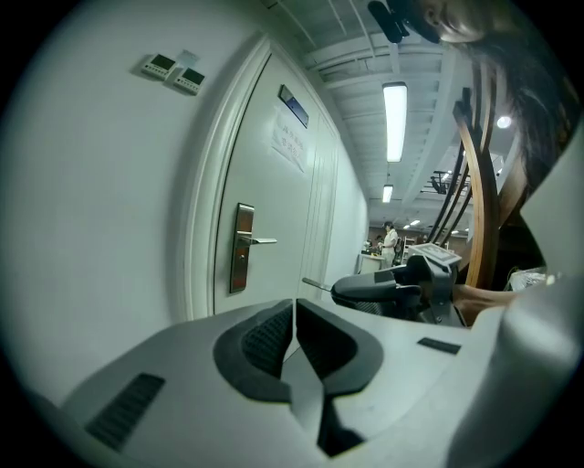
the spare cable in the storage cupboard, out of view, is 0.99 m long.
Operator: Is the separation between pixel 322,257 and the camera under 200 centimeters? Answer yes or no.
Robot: Yes.
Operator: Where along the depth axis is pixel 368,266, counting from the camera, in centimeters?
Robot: Approx. 281 centimeters.
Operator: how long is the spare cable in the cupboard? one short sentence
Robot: the spare cable is 0.99 m long.
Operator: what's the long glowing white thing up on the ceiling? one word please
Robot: light
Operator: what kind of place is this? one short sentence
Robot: it's an indoor space that looks like an office or workshop.
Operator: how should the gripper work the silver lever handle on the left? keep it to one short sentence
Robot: grip the lever near its free end and turn it down gently without forcing it.
